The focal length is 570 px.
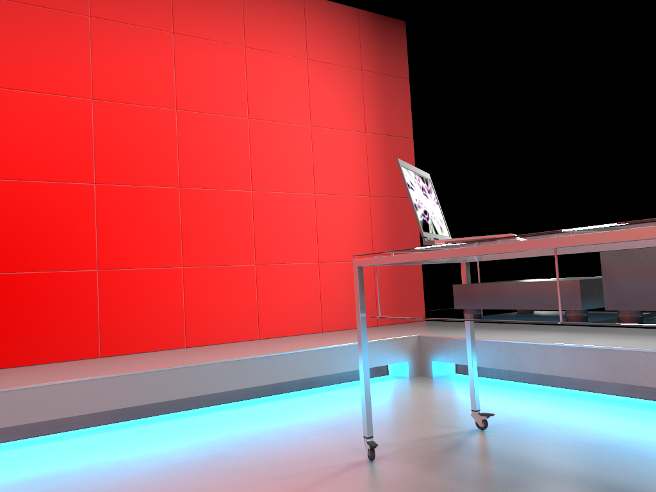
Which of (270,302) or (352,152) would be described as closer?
(270,302)

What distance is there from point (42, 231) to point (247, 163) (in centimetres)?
134

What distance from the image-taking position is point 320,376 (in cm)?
332

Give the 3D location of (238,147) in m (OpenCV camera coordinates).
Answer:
(-0.60, -0.66, 3.82)

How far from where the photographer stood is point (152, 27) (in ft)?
11.7

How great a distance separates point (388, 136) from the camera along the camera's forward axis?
14.9 ft

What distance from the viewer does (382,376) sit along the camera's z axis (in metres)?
3.55

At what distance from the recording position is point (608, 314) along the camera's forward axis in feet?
4.67

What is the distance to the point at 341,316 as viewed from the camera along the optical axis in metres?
4.15

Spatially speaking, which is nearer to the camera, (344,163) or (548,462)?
(548,462)

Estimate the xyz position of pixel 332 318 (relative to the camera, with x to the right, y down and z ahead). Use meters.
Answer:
(0.03, 0.53, 4.11)

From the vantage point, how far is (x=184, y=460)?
6.62 ft

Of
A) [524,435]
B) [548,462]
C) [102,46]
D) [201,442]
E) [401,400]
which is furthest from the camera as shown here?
[102,46]

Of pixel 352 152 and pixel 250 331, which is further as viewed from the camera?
pixel 352 152

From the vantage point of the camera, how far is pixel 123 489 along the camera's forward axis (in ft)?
5.77

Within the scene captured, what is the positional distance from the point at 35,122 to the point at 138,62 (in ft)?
2.37

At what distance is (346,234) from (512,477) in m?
2.71

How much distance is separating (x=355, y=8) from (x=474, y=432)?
3484 mm

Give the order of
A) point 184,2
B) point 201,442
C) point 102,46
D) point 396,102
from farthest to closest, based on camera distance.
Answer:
1. point 396,102
2. point 184,2
3. point 102,46
4. point 201,442

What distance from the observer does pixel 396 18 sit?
4.71 meters

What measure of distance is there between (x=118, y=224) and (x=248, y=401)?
1.30m

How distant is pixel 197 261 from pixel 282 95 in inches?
52.9

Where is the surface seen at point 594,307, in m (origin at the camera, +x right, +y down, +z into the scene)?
(0.68, 0.16, 1.45)
